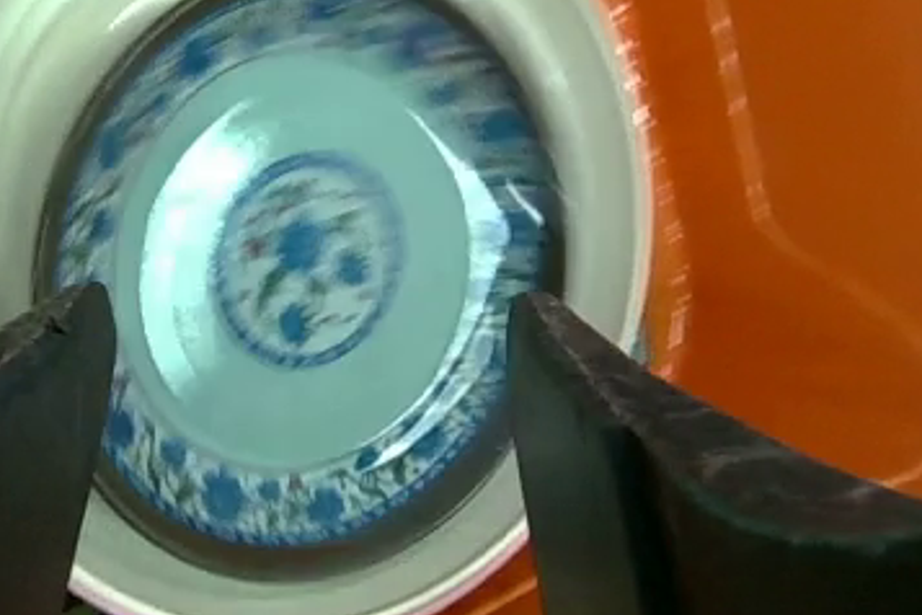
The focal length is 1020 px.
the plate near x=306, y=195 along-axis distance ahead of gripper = 3.1in.
